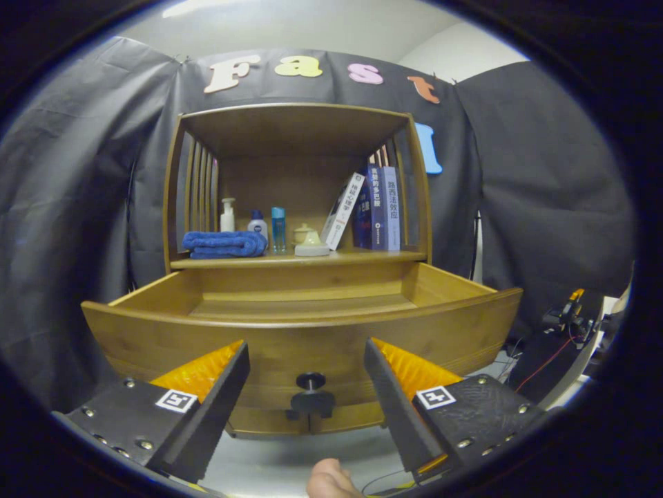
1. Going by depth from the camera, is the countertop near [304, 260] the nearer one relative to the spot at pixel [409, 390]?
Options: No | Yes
No
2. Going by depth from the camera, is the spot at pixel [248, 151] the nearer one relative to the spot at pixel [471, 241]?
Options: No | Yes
Yes
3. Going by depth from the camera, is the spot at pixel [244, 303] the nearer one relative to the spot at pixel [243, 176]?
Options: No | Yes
Yes
